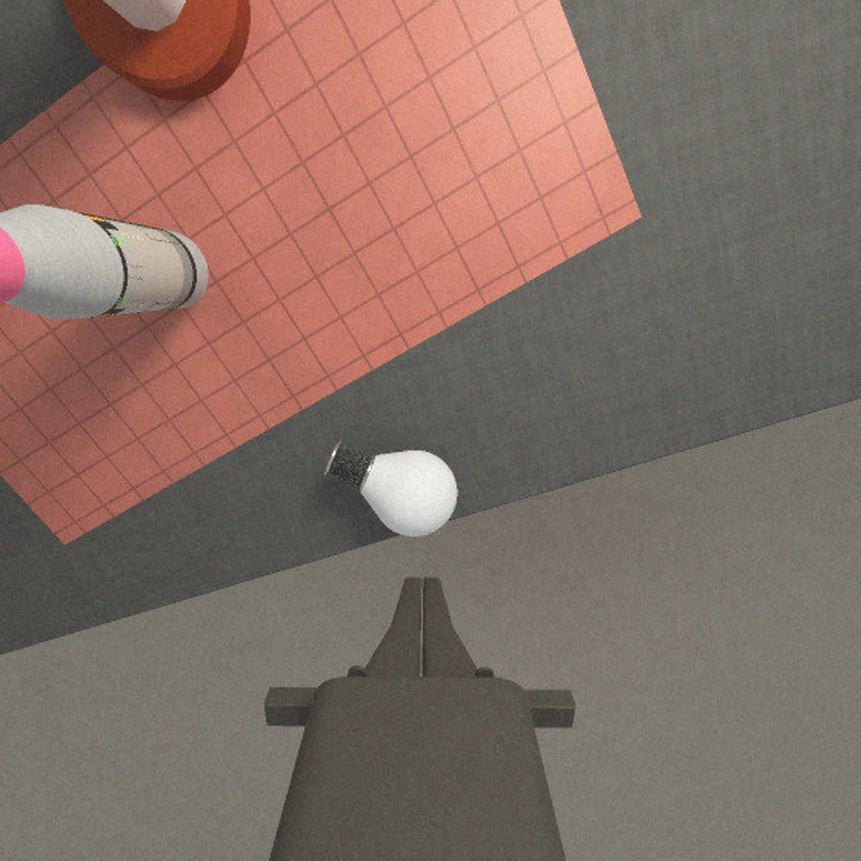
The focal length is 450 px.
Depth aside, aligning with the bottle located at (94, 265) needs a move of 13.8 cm to the left and 11.9 cm up.
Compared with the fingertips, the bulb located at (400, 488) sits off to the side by 1.4 cm to the left.
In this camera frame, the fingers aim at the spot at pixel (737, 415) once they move up.
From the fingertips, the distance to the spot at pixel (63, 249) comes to 19.4 cm.
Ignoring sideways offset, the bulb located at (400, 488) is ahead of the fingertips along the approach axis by 9.7 cm.
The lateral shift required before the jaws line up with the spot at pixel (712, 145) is 16.7 cm to the right.
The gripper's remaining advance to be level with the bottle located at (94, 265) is 5.2 cm.
